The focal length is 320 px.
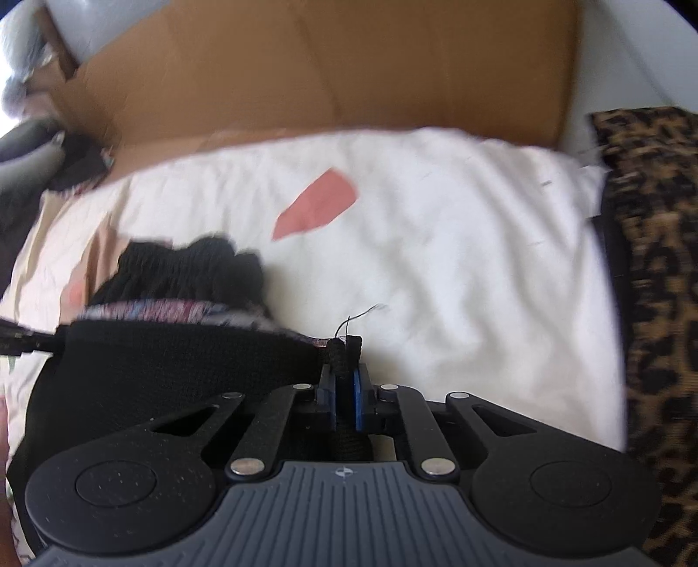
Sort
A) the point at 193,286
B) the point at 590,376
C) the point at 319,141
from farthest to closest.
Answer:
the point at 319,141, the point at 193,286, the point at 590,376

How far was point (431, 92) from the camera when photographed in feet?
0.817

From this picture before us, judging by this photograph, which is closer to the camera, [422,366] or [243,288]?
[422,366]

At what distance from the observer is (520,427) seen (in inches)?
2.69

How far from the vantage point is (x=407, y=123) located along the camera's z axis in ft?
0.966

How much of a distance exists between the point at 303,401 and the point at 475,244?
0.506 feet

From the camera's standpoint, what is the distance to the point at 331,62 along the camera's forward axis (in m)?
0.253

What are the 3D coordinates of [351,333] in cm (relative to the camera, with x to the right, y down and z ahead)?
(0.4, 2.2, 19.1)

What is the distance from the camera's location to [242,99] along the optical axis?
0.337 m

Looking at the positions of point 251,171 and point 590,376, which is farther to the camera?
point 251,171

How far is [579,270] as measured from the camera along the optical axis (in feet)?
0.553

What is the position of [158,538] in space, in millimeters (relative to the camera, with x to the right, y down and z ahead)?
(-29, 37, 33)

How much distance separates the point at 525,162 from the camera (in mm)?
221

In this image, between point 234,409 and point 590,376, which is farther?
point 590,376

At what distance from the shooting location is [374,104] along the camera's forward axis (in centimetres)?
28.7

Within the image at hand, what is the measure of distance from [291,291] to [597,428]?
0.210m

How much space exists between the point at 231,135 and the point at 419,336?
382mm

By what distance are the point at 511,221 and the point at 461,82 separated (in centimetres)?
14.2

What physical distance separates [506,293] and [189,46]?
435mm

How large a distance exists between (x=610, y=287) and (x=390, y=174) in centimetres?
18.3

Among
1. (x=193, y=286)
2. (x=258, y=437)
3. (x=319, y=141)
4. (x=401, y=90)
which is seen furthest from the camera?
(x=319, y=141)

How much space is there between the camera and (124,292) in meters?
0.185

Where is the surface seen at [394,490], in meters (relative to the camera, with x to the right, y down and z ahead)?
(0.009, 0.035, 0.050)
